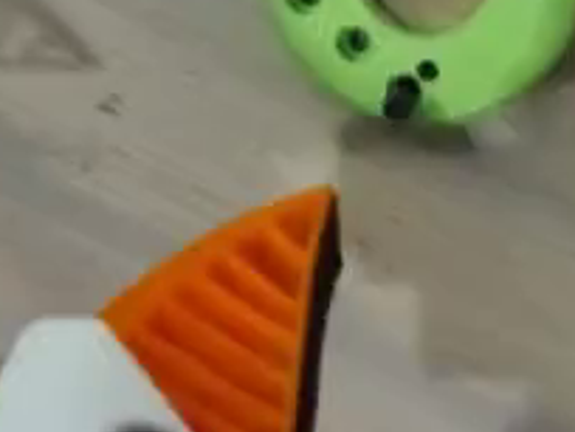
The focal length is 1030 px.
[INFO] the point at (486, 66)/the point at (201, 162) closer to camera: The point at (486, 66)
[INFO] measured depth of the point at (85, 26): 32.1 cm
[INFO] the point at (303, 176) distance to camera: 31.7 cm
